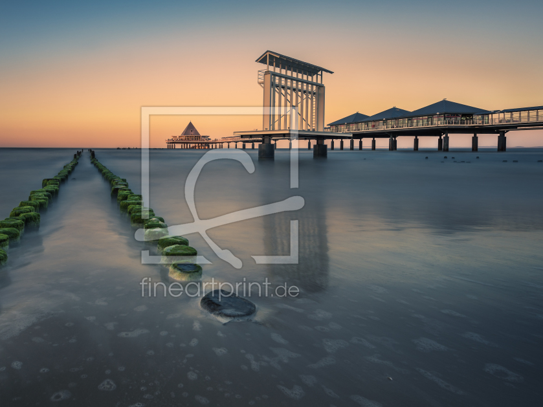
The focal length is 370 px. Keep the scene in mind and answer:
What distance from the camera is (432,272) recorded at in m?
5.14

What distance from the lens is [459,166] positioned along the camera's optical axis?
1295 inches

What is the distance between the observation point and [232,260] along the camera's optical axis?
5482mm

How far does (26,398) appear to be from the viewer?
2158 millimetres

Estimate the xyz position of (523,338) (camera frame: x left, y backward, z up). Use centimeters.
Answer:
(-201, -336, -110)

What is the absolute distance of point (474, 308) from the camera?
3959mm

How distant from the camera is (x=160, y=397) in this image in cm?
228

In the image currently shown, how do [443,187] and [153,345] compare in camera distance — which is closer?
[153,345]

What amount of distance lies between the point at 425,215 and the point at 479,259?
4311 millimetres

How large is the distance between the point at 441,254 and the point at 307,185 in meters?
12.5

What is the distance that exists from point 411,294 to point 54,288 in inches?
157

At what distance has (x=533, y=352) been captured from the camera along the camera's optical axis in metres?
3.13

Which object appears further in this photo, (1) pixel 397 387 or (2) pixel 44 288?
(2) pixel 44 288

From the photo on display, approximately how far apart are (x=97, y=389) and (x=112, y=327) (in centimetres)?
91

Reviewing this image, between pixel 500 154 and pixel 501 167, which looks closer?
pixel 501 167

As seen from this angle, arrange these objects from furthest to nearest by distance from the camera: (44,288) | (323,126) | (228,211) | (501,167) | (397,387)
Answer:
1. (323,126)
2. (501,167)
3. (228,211)
4. (44,288)
5. (397,387)

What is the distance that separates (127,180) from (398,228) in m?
15.8

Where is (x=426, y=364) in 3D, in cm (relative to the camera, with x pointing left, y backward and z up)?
(-109, -287, -116)

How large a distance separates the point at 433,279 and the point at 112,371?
3.85 metres

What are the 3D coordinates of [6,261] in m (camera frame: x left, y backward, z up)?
(3.78, -4.87, -0.83)

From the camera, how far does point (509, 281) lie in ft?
15.9

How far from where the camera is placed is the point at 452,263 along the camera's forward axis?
5590 millimetres

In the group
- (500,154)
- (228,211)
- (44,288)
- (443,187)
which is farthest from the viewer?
(500,154)
